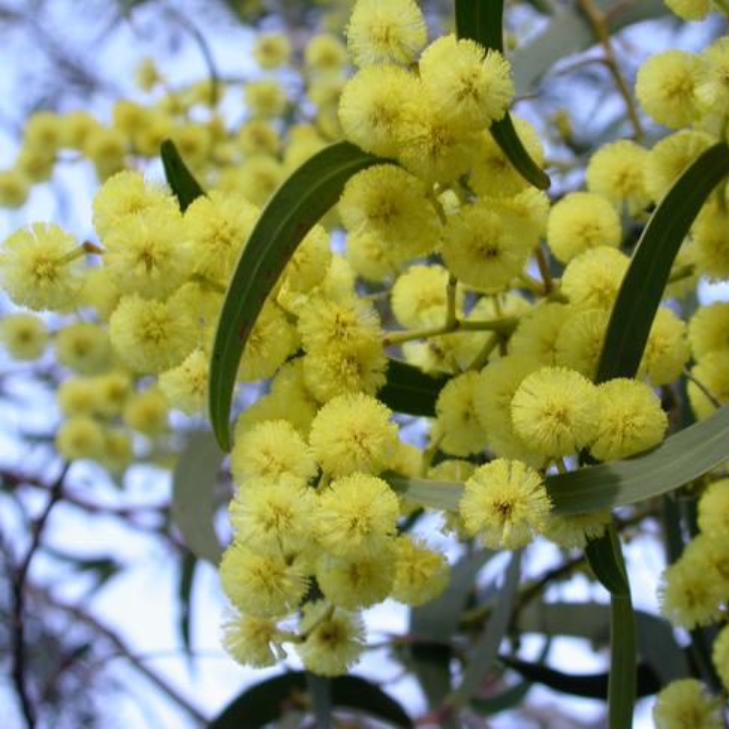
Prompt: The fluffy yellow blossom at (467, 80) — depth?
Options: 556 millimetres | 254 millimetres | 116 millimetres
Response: 254 millimetres

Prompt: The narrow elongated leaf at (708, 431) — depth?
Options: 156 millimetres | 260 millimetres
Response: 260 millimetres

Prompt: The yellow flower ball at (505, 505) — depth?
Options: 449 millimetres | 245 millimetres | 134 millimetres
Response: 245 millimetres

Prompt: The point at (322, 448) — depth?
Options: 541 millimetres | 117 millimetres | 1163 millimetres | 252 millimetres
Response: 252 millimetres

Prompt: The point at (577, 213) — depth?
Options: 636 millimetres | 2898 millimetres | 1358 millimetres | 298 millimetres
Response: 298 millimetres

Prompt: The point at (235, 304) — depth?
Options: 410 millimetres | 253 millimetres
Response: 253 millimetres

